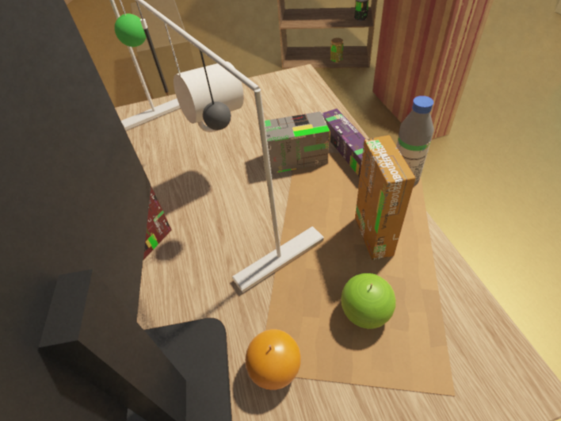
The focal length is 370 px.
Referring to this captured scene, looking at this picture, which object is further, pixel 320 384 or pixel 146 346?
pixel 320 384

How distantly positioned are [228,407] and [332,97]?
2.333 feet

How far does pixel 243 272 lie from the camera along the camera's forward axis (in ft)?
1.91

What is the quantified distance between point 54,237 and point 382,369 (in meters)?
0.41

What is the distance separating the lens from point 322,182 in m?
0.71

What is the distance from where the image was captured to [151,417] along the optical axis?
396 mm

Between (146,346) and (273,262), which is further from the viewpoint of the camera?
(273,262)

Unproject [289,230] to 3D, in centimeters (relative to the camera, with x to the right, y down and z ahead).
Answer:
(1.6, 3.4, 64.5)

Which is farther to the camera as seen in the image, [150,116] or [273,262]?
[150,116]

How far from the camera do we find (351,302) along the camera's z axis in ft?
1.60

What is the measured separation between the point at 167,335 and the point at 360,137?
49.1cm

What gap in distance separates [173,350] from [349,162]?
18.17 inches

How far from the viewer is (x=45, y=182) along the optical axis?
0.29 meters

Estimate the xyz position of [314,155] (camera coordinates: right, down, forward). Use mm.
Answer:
(68, -108, 725)

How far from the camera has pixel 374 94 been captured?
2.03 metres

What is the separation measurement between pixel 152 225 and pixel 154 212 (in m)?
0.02

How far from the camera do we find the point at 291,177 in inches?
28.75

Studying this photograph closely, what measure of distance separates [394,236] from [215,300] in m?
0.29

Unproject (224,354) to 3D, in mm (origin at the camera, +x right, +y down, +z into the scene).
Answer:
(-75, 194, 505)

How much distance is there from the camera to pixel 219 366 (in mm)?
495

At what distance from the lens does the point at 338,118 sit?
771 mm

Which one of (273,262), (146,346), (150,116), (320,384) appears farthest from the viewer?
(150,116)

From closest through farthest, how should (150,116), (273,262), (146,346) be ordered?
1. (146,346)
2. (273,262)
3. (150,116)
